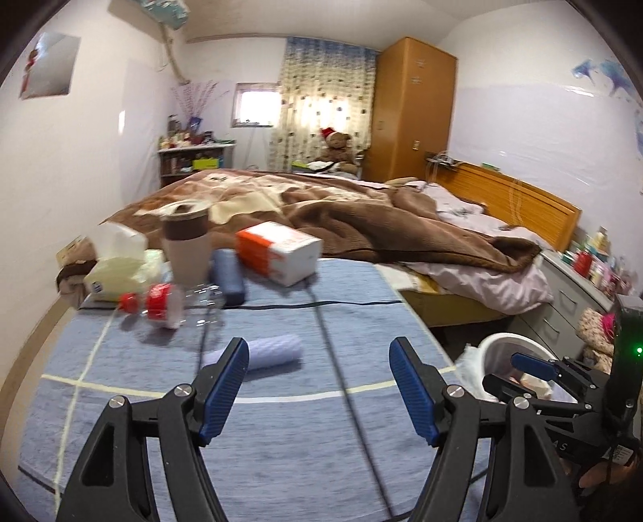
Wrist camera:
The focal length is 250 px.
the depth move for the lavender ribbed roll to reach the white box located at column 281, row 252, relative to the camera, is farther
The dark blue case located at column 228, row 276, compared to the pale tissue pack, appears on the right side in the image.
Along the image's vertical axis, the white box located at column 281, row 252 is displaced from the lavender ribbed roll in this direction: up.
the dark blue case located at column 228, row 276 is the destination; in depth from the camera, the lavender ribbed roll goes farther
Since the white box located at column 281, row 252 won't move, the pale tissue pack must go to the right in the image to meet it.
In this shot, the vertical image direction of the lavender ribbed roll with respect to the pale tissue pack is down.
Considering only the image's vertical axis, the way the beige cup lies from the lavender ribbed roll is up.
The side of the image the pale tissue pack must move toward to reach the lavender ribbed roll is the right.
